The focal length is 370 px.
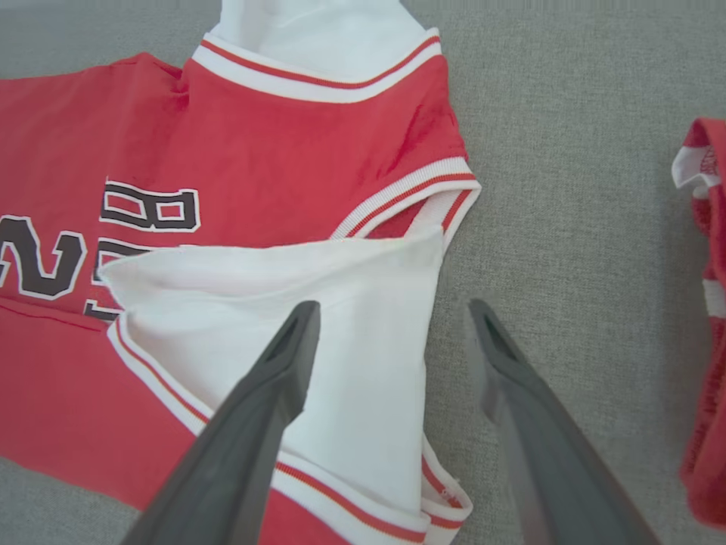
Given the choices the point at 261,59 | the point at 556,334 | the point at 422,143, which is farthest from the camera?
the point at 261,59

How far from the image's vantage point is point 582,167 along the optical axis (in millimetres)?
163

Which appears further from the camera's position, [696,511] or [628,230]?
[628,230]

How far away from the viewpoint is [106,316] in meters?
0.200

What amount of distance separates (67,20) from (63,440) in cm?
32.7

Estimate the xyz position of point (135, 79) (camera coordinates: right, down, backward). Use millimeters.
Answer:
(-136, -115, -230)

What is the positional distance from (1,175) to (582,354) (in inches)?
14.09

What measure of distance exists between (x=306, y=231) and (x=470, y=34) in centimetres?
14.8

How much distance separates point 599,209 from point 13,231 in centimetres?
32.4

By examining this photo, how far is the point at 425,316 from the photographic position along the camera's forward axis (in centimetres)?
15.4

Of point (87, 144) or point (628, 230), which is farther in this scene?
point (87, 144)

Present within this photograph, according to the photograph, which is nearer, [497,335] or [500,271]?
[497,335]

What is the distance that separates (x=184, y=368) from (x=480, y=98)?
0.193m

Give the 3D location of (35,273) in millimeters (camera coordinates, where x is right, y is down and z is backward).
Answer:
(-183, 1, -220)

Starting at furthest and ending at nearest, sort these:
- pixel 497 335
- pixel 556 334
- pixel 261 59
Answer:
pixel 261 59 > pixel 556 334 > pixel 497 335

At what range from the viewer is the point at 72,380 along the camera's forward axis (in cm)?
19.9

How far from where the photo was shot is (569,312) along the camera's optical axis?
14.8 centimetres

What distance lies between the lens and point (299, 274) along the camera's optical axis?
16.9cm

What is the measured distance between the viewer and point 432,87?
0.567 feet

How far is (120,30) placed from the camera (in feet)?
0.926

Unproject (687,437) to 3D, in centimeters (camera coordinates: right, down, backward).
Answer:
(12.5, 6.4, -12.7)

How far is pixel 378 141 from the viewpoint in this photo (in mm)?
180

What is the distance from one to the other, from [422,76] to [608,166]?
0.098 m
